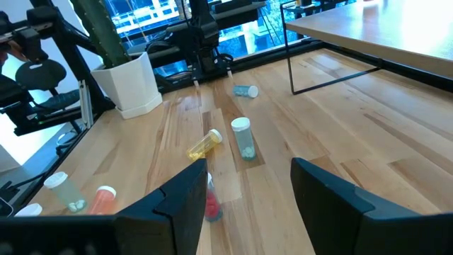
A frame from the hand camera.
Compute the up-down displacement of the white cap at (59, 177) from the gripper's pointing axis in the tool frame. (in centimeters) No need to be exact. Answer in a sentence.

Nudge it 12 cm down.

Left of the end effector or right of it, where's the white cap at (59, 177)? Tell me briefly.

Hmm, left.

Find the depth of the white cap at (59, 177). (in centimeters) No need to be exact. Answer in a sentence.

It's about 32 cm away.

